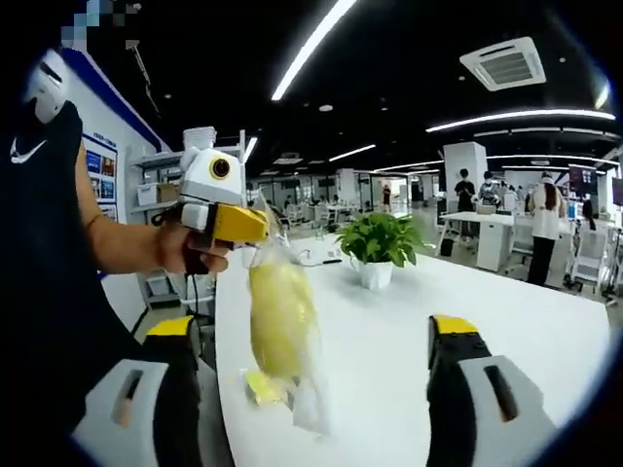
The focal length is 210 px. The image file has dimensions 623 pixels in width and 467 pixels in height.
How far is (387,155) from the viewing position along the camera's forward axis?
5419 mm

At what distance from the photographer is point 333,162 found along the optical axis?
5.916 m

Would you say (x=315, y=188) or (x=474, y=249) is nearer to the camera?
(x=474, y=249)

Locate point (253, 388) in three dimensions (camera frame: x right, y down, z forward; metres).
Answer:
(-0.122, 0.329, 0.316)

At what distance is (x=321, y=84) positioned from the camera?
2.367m

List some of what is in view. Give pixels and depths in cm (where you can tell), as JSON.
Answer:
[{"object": "potted green plant", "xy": [378, 241], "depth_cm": 74.5}, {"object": "white table", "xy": [389, 341], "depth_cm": 48.3}, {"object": "clear plastic bag", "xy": [282, 321]}]

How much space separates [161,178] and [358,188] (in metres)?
5.039

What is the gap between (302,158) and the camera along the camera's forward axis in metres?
5.391

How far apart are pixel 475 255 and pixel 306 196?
466.5 cm

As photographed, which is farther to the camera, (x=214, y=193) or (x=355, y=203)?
(x=355, y=203)

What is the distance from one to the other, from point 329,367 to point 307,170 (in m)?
5.855

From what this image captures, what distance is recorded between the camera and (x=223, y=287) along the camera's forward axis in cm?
92.7

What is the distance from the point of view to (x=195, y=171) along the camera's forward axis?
0.200 meters

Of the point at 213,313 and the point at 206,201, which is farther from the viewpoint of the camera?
the point at 213,313

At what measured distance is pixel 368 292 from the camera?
0.797 m

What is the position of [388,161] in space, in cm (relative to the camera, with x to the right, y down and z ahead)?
(220.5, -198.9, 544.1)

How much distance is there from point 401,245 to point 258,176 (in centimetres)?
539.4

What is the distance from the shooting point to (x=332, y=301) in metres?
0.762
